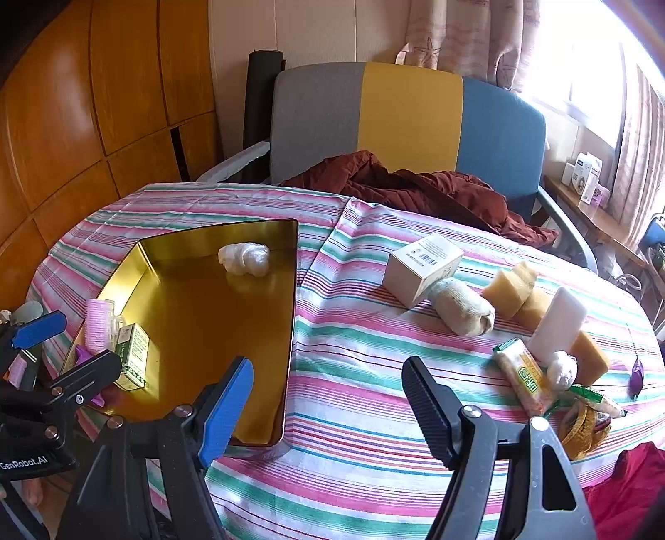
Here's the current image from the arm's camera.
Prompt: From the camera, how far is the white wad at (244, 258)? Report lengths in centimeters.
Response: 30.8

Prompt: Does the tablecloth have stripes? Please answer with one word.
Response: Yes

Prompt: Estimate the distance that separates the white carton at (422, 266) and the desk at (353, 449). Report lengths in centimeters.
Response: 19.7

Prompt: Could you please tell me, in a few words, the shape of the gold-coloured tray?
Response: Rectangular with raised sides

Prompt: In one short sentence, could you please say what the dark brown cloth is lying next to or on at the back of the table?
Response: The dark brown cloth is at the far edge of the table, in front of the chair.

